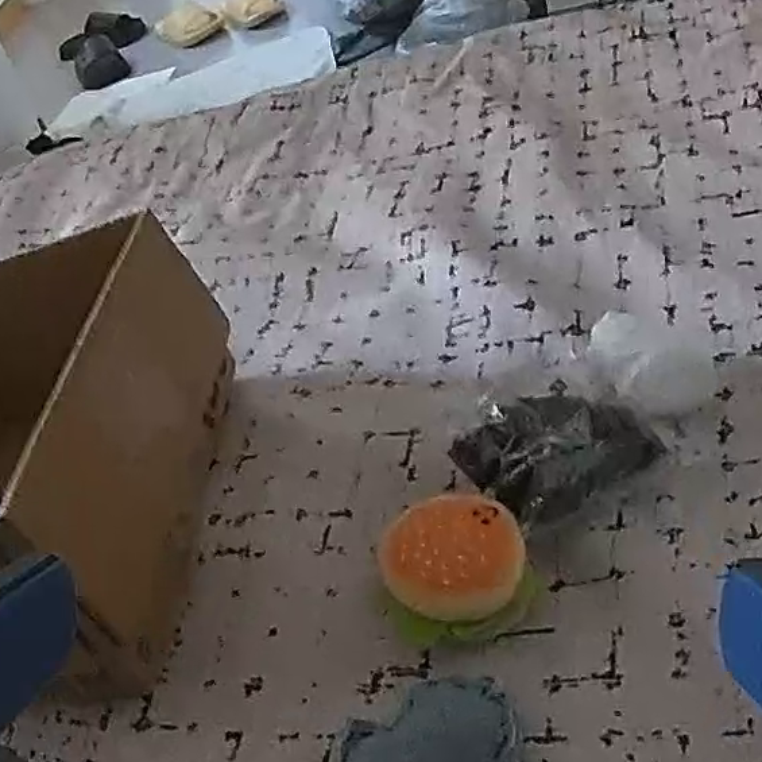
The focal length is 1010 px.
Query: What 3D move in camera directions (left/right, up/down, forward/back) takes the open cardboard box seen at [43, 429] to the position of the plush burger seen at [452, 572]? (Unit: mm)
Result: 143 right, 47 down and 5 back
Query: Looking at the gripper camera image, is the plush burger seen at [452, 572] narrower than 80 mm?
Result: Yes.
